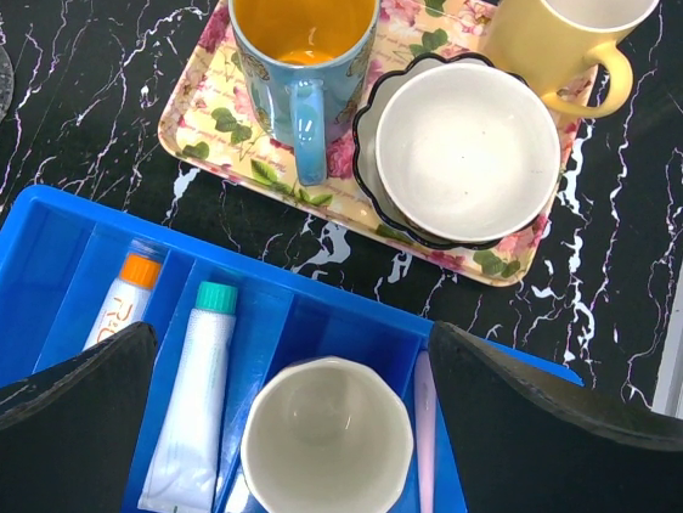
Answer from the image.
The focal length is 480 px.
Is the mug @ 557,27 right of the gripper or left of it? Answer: right
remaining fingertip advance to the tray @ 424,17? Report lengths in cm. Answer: approximately 32.8 centimeters
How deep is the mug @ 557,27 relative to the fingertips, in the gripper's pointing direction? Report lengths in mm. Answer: approximately 213 millimeters
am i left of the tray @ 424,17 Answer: yep
